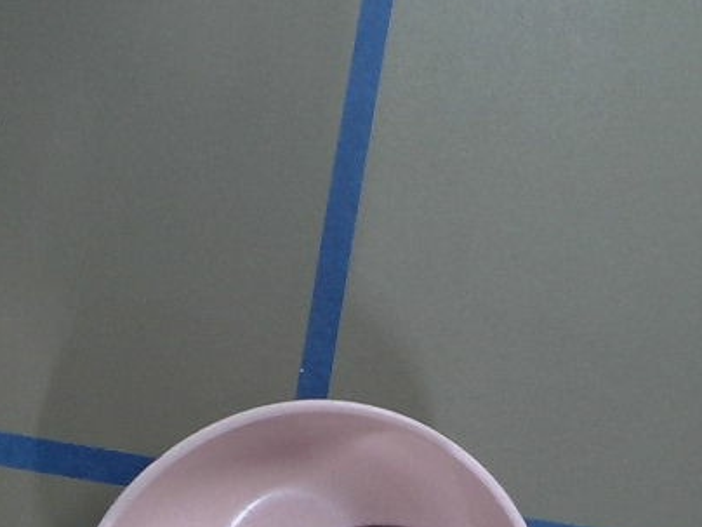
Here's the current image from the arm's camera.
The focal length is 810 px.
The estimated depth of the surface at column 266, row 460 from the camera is 23.3 centimeters.
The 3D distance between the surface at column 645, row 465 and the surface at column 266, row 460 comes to 11.6 centimeters.
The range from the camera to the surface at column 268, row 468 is 23.5 centimeters.
